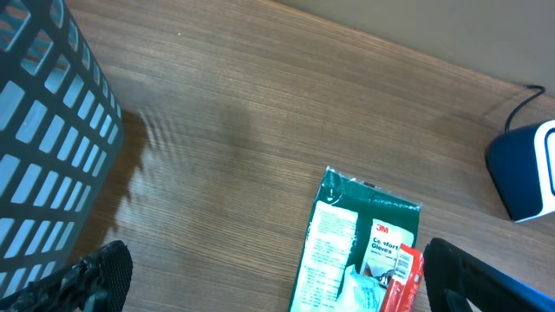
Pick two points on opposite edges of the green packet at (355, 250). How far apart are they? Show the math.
Actual size ≈ 11.2 cm
Edges: (305, 238), (396, 260)
Size in the image = √((396 - 305)² + (260 - 238)²) = 94 px
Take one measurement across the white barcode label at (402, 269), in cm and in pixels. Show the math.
Actual size ≈ 3.3 cm
Edges: (400, 281), (407, 253)
Size in the image = √((407 - 400)² + (281 - 253)²) = 29 px
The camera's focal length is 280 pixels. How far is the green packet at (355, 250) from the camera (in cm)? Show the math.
Distance = focal length × actual size / size in the image = 280 × 11.2 / 94 = 33.4 cm
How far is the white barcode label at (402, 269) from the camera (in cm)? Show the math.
Distance = focal length × actual size / size in the image = 280 × 3.3 / 29 = 31.9 cm
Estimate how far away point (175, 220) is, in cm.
32.6
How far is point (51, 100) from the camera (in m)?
0.188
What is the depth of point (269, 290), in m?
0.318
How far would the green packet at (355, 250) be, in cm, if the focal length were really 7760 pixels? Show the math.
Distance = focal length × actual size / size in the image = 7760 × 11.2 / 94 = 924.6 cm
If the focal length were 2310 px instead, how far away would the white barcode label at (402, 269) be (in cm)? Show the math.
Distance = focal length × actual size / size in the image = 2310 × 3.3 / 29 = 262.9 cm
